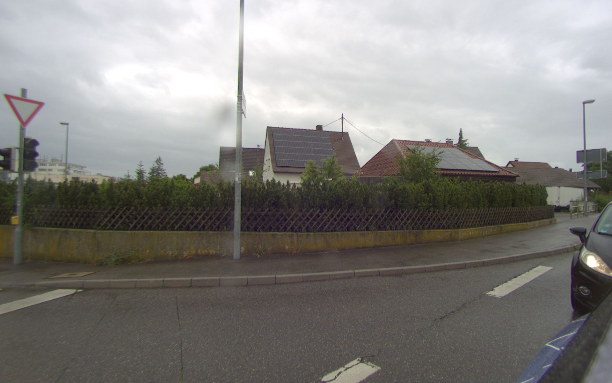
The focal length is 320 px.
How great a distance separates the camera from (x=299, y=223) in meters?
7.90

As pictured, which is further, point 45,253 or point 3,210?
point 3,210

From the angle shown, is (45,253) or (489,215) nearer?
(45,253)

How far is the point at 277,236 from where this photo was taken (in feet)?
25.4

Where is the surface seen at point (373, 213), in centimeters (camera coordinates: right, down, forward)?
(192, 65, 851)

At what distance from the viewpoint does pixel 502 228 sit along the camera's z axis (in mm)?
10790

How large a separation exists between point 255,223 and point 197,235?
1.44 m

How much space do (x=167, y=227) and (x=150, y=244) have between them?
0.55m

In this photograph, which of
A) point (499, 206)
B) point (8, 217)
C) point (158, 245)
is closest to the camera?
point (158, 245)

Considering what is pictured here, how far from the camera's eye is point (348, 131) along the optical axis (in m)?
36.1

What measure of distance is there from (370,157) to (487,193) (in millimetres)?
13183

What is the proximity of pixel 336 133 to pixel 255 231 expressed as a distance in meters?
28.9

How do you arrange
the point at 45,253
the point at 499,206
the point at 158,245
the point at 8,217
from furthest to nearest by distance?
the point at 499,206 > the point at 8,217 > the point at 45,253 > the point at 158,245

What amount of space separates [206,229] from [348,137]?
96.4ft

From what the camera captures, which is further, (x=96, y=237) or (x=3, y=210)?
(x=3, y=210)

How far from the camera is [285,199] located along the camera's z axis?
8.09 m

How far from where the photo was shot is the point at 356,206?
8.32 m

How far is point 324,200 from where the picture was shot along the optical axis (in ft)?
27.0

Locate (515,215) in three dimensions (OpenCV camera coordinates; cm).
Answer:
(776, 98, 1152)

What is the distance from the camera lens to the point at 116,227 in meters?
7.79

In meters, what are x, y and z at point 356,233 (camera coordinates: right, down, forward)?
(1.43, 1.13, 8.26)

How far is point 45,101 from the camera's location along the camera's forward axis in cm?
837

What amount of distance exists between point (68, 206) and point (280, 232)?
5752 mm
